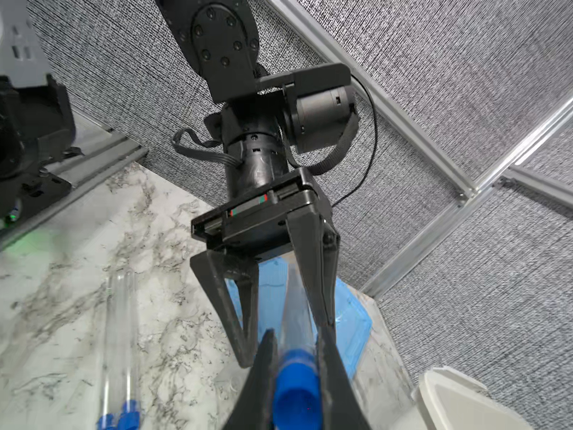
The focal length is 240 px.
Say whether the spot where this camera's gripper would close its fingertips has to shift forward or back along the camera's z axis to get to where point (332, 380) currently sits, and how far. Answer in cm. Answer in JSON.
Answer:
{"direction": "back", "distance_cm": 2.7}

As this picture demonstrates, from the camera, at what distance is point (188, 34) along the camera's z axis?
0.548ft

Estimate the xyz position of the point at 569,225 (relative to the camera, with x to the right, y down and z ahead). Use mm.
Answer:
(561, 19, 466)

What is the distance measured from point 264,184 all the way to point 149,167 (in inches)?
19.28

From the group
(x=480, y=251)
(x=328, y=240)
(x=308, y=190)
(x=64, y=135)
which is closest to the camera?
(x=308, y=190)

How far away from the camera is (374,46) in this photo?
476 mm

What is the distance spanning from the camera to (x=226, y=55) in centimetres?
17.5

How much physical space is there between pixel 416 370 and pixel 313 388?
26.38 inches

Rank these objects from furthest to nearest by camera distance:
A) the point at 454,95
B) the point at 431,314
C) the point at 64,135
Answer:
the point at 431,314 > the point at 454,95 > the point at 64,135

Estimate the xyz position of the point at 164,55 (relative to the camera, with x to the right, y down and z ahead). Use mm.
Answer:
(-235, -291, 461)

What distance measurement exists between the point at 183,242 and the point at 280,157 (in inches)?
10.92

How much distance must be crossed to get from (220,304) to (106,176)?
14.67 inches

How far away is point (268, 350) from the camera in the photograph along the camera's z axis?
81 mm

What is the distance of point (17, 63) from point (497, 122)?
0.819 m

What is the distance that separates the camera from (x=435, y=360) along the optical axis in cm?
56.6

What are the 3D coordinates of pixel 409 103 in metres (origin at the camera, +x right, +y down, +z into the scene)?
(0.279, -0.238, 0.532)

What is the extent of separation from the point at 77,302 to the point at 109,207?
0.154 m

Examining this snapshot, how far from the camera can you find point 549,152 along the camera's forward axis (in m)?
0.548

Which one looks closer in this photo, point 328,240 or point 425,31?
point 328,240

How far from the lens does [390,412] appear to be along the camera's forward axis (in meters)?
0.428

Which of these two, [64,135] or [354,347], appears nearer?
[64,135]

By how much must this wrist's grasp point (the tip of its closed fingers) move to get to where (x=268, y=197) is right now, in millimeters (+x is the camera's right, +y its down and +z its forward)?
(-13, -58, 69)

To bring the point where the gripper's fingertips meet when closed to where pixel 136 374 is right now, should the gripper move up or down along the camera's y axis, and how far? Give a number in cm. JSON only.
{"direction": "down", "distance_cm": 10.0}

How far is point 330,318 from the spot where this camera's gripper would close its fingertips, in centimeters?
6.2

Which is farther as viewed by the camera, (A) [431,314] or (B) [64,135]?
(A) [431,314]

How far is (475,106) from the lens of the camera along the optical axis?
542 mm

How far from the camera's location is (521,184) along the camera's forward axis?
55.0 centimetres
